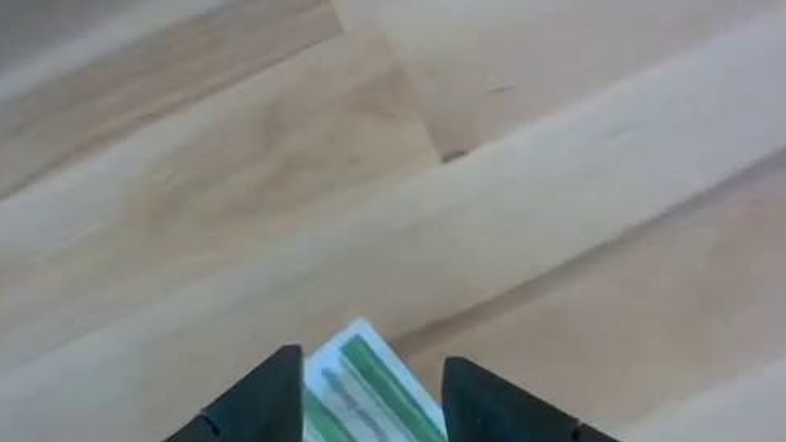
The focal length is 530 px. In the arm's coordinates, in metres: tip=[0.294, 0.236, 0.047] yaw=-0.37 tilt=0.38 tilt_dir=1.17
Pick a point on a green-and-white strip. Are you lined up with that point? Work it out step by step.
Green-and-white strip: pixel (374, 431)
Where the gripper would land: (361, 358)
Offset right in the image ≈ 0.004 m
Offset up in the image ≈ -0.021 m
Image right, in the arm's axes = (cos(yaw), sin(yaw)) = (cos(-0.37), sin(-0.37)) = (0.932, -0.362)
Image up, in the arm's axes = (-sin(yaw), cos(yaw)) = (0.362, 0.932)
Move = offset right · image right + offset up · image up = 0.004 · (0.932, -0.362) + (-0.021) · (0.362, 0.932) = (-0.004, -0.021) m
Goal = tip + move = (0.294, 0.236) + (-0.004, -0.021) = (0.290, 0.215) m
Distance to move = √((-0.004)² + (-0.021)²) = 0.021 m
Lined up (within 0.02 m)? 0.021 ≥ 0.02, so no
